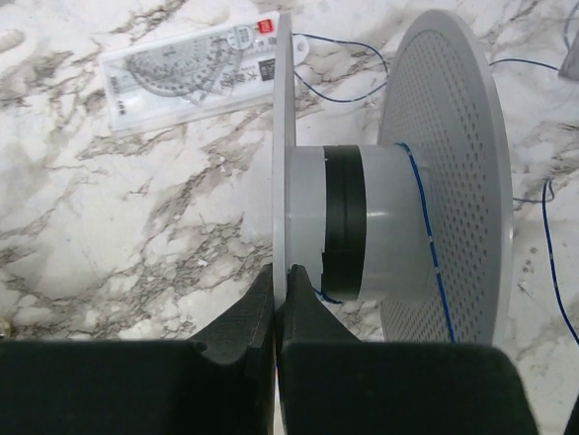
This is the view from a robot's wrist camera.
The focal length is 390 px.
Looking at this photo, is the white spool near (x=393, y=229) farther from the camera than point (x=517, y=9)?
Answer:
no
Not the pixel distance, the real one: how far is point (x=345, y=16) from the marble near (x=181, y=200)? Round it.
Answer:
23 centimeters
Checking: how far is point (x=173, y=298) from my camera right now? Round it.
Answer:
35 centimeters
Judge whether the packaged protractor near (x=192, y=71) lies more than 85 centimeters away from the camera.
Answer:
no
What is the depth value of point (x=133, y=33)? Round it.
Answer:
37 centimeters
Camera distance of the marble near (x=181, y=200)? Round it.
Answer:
36 centimeters
